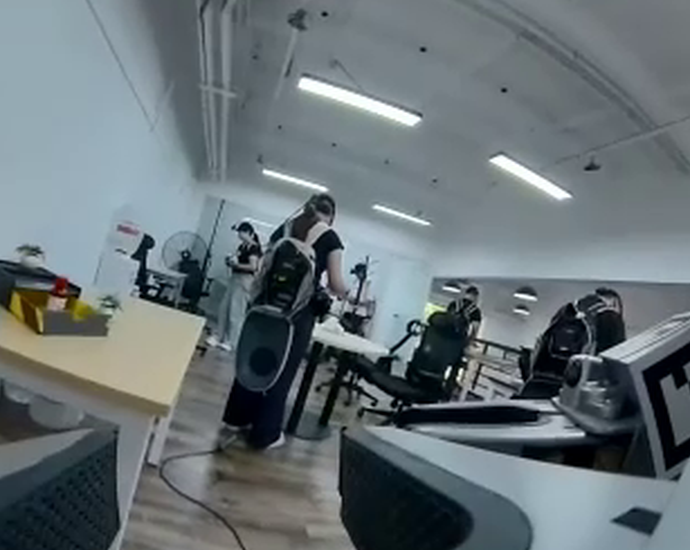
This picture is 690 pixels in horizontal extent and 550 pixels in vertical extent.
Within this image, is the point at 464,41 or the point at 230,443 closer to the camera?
the point at 230,443

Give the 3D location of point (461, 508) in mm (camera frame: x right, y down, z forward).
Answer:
(24, 42, 58)

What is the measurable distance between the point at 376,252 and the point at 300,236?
420.3 cm

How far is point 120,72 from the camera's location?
5.883ft

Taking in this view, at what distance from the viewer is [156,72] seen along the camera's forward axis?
8.222 ft

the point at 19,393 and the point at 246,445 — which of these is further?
the point at 246,445

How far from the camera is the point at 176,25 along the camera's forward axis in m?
2.574

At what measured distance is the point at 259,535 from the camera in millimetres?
1211

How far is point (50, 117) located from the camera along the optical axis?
1.167 m

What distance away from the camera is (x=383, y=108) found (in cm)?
319.6

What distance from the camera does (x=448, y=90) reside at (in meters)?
3.993

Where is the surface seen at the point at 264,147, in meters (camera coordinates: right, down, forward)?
(-1.386, -2.358, 5.834)

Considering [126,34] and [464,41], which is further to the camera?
[464,41]

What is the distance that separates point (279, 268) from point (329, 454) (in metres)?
1.407

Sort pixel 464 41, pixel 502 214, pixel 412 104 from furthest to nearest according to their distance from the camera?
pixel 502 214 → pixel 412 104 → pixel 464 41

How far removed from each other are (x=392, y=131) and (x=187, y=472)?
517.0 centimetres

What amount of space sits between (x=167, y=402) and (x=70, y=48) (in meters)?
1.868

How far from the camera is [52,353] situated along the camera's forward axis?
465 millimetres

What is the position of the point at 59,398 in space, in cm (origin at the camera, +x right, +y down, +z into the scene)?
(-47.5, 23.0, 43.1)

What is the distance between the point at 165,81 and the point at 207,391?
3103 millimetres

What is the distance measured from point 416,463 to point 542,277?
6.813 meters

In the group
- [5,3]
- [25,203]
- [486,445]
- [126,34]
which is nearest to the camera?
[486,445]

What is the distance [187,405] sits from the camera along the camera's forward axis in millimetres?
2169
